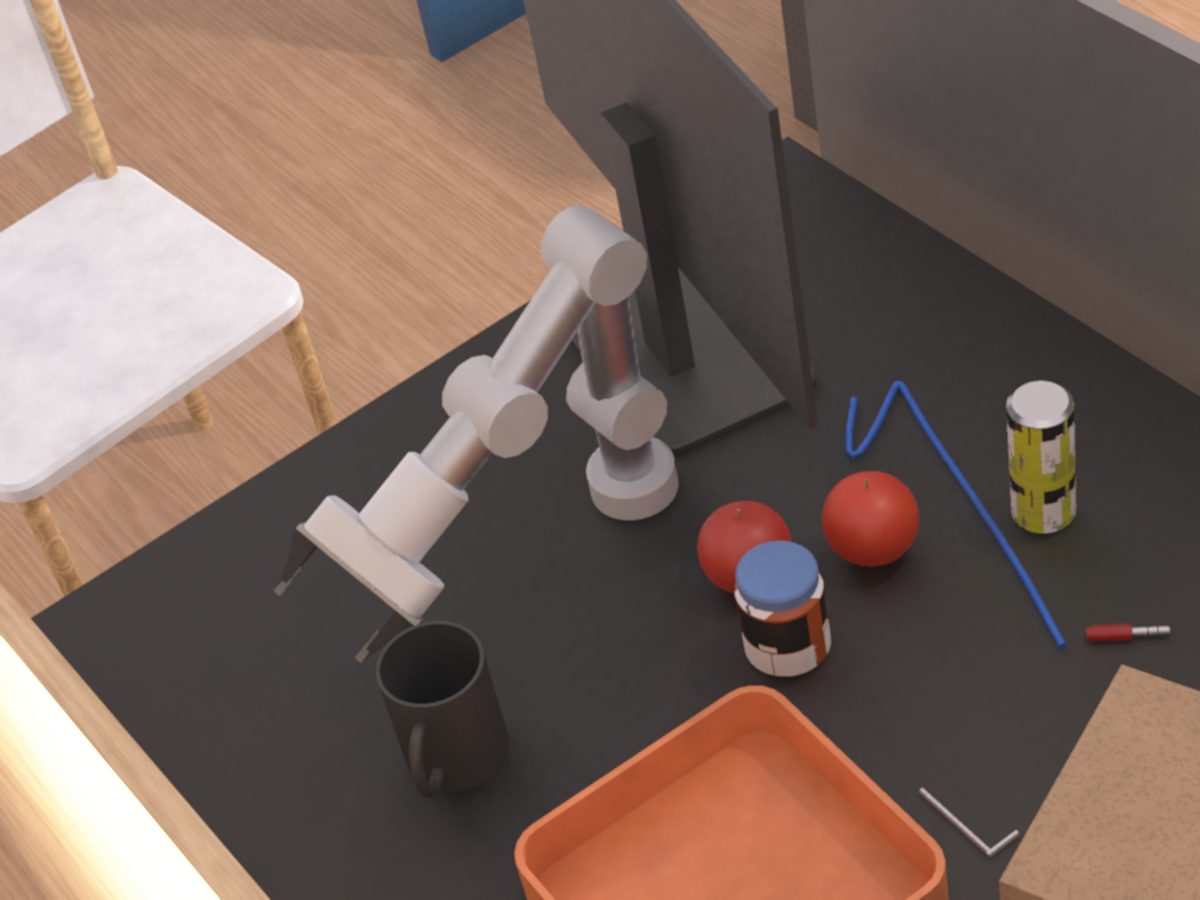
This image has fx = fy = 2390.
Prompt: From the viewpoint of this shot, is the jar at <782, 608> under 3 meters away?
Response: yes

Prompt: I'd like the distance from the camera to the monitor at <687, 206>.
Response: about 2.00 meters

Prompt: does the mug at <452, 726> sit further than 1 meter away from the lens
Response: yes

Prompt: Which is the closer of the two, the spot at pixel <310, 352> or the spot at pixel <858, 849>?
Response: the spot at pixel <858, 849>

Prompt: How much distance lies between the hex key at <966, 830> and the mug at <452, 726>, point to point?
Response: about 0.40 meters

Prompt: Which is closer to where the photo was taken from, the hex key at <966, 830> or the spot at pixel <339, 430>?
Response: the hex key at <966, 830>

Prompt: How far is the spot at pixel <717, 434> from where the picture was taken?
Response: about 2.13 meters

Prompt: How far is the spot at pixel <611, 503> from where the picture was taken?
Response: about 2.06 meters

